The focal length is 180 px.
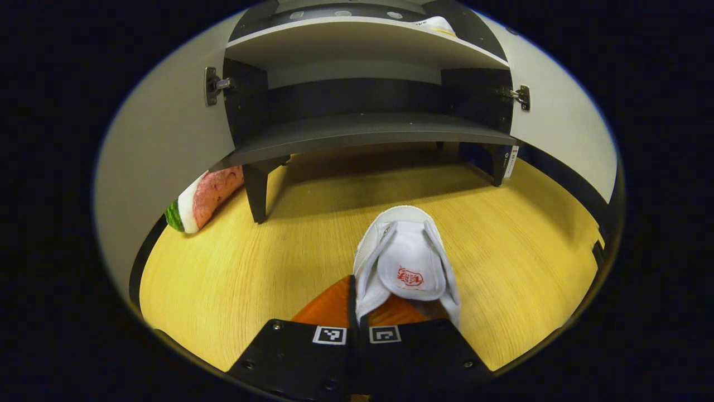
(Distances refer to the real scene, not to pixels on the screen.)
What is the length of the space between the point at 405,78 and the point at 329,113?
0.222 m

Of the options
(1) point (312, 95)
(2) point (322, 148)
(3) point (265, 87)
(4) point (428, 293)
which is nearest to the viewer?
(4) point (428, 293)

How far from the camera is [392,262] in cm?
12.6

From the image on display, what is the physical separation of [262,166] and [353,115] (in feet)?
0.713

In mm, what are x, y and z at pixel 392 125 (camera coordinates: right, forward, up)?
(48, 214, 116)

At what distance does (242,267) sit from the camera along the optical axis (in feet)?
0.579

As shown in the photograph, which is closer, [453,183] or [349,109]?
[453,183]

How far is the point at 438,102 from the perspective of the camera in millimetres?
379

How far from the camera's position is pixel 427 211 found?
0.246 metres

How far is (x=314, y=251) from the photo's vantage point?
0.655 ft

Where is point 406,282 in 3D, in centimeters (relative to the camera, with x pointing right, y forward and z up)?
(3.6, 11.2, -6.4)

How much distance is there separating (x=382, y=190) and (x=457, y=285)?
20.5 centimetres

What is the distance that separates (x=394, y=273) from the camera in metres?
0.117

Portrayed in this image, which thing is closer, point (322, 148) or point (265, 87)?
point (322, 148)

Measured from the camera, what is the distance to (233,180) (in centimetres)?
29.9

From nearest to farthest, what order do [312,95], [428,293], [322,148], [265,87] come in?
[428,293], [322,148], [265,87], [312,95]

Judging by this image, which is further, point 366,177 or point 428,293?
point 366,177

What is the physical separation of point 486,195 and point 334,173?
0.307 meters

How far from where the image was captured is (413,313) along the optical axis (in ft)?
0.277

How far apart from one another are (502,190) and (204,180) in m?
0.579

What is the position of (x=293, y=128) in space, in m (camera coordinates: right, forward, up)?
(-0.100, 0.248, 0.133)

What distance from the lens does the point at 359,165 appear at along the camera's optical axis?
0.381 meters

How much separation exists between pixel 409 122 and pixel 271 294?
312mm
